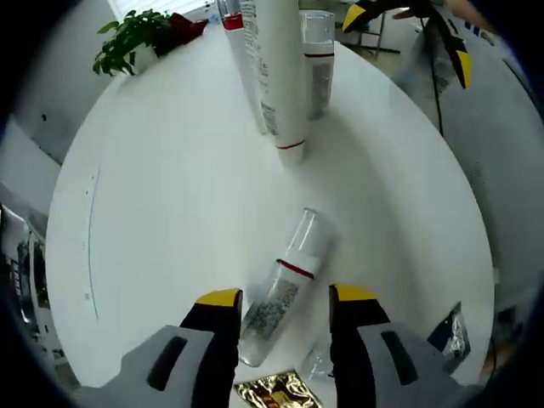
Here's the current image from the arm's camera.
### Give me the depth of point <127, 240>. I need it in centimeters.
16.3 centimeters

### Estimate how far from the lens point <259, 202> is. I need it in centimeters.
15.9 centimeters

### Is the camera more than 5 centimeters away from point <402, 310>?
yes

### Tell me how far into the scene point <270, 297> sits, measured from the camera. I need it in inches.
4.0 inches

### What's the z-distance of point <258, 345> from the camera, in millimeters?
91 millimeters

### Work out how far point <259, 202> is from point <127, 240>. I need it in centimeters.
17.5 centimeters

